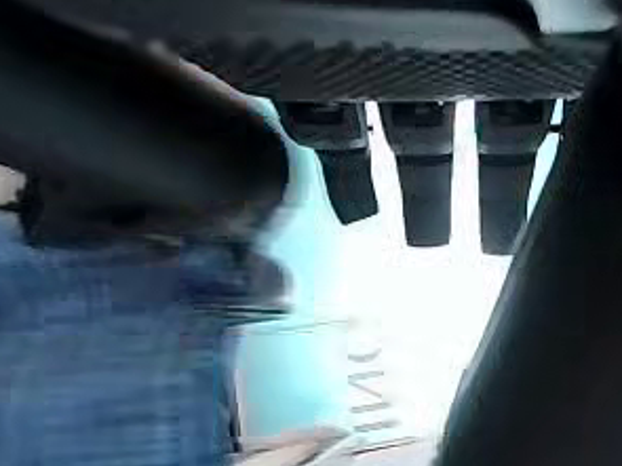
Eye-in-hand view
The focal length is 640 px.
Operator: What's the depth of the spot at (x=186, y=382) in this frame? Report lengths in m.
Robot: approximately 0.116 m
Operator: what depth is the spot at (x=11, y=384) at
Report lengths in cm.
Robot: approximately 13.6 cm
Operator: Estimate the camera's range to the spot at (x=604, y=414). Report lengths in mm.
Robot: approximately 54 mm
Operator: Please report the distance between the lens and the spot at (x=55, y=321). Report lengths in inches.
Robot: approximately 5.4 in
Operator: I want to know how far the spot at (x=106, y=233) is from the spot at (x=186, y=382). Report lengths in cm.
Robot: approximately 2.7 cm
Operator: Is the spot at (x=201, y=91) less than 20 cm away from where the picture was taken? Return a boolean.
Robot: true
